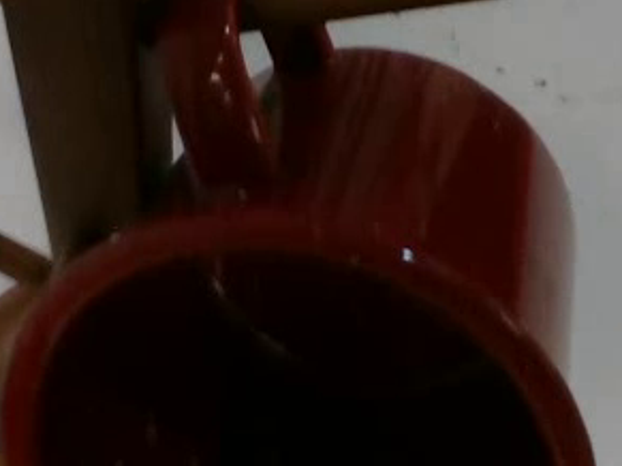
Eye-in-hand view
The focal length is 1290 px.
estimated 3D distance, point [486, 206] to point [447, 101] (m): 0.030
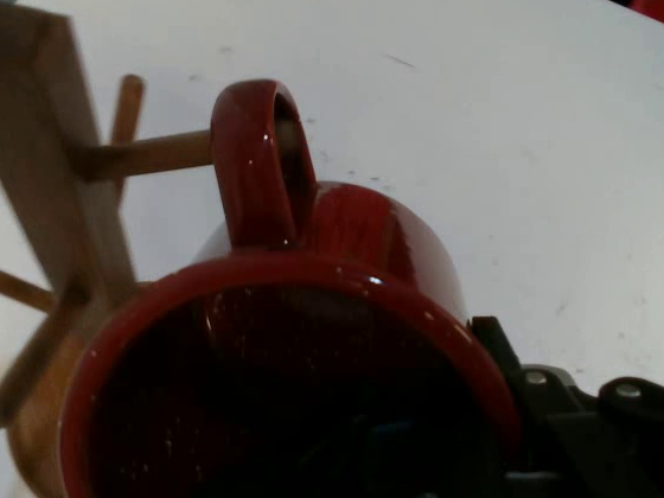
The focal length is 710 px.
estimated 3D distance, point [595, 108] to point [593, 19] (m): 0.103
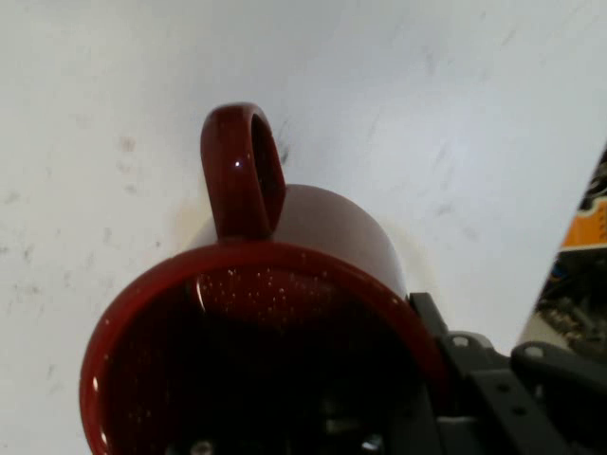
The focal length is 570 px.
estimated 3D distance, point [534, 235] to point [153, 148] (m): 0.227
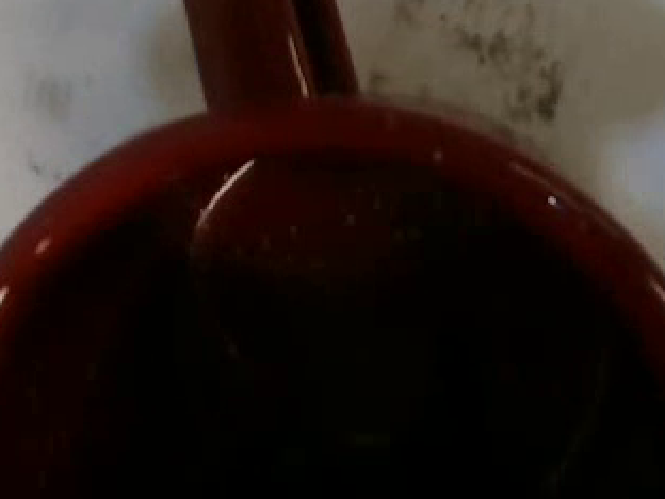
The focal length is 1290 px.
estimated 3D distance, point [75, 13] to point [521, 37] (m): 0.082
